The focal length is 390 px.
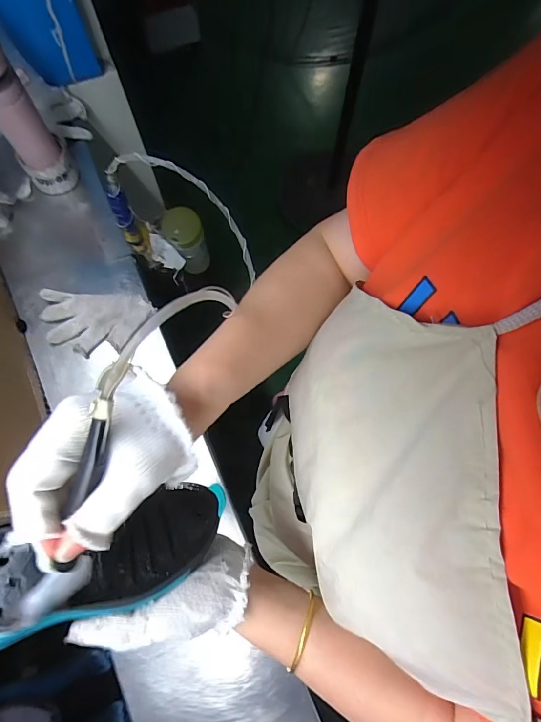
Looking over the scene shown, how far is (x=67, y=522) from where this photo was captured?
0.707ft

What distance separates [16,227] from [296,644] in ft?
2.733

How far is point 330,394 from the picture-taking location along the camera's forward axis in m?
0.259

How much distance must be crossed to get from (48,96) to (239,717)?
3.607 ft

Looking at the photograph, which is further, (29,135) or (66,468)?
(29,135)

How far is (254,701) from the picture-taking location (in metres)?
0.525

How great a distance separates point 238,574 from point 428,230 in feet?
0.901

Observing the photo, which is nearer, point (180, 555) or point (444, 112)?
point (444, 112)

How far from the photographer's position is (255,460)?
83.2 centimetres

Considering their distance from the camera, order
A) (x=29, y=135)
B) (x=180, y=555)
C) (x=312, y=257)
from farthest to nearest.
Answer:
(x=29, y=135) > (x=312, y=257) > (x=180, y=555)

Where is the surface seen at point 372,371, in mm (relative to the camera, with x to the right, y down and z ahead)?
(61, 8, 231)

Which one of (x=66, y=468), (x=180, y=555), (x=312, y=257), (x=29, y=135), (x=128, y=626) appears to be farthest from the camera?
(x=29, y=135)

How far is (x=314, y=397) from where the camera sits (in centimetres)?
28.1

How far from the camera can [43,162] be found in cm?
72.2

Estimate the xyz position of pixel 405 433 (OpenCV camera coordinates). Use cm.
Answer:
(7.4, 4.0, 21.0)

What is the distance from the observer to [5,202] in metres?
0.758

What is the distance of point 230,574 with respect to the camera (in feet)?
0.940

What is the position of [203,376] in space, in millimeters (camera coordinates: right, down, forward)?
(-46, 12, 273)

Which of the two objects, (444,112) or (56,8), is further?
(56,8)

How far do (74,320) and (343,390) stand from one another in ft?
1.933

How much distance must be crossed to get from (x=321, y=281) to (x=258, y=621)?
270mm

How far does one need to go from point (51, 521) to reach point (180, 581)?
111 mm

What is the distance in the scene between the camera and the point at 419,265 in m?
0.222
